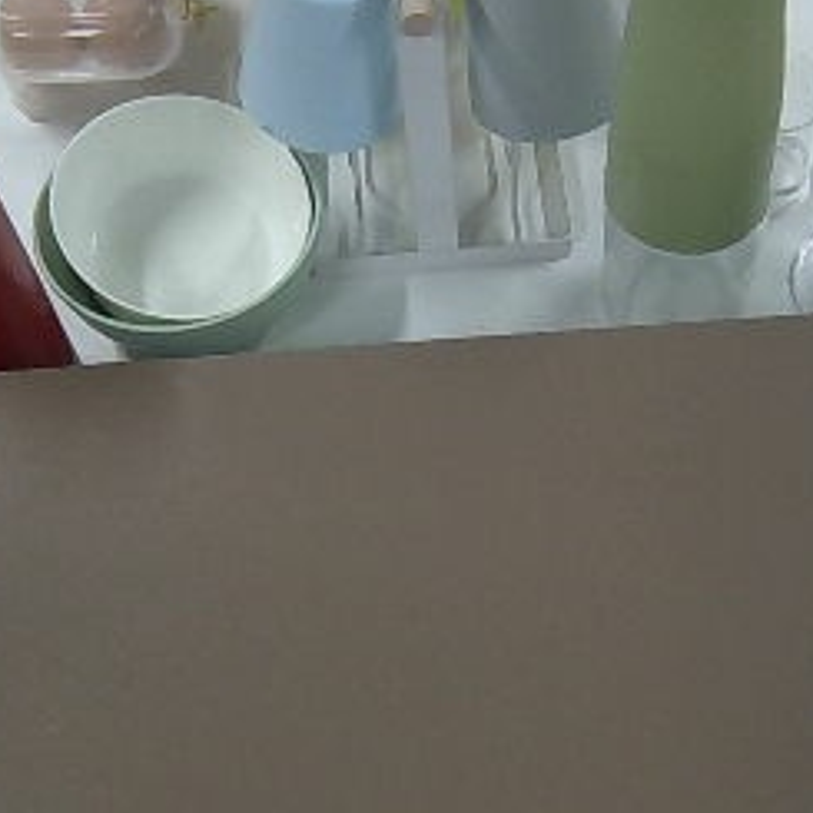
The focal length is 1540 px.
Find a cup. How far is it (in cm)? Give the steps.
Pixel: (320, 51)
Edges: (247, 29), (393, 29)
Span in the image = 393 − 247 = 146 px
Real span ≈ 6.5 cm
Distance from the camera = focal length × real span / span in the image = 1540 × 6.5 / 146 = 68.6 cm
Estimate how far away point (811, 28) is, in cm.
78.2
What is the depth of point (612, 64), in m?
0.671
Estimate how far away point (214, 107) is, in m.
0.725
